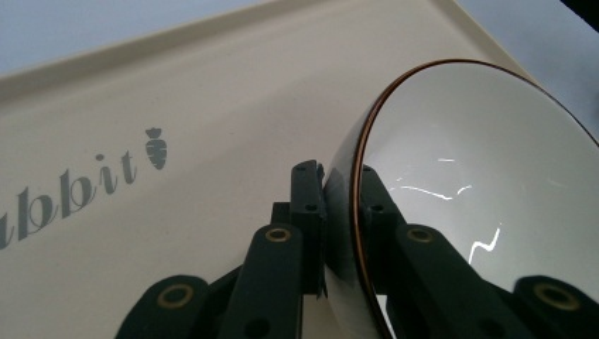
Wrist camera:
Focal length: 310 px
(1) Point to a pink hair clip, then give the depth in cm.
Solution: can't see any pink hair clip
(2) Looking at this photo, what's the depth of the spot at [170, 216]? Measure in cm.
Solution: 12.3
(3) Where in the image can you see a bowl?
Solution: [466, 205]
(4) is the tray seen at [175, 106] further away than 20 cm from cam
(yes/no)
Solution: no
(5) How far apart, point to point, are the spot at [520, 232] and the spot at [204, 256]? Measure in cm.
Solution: 12.3
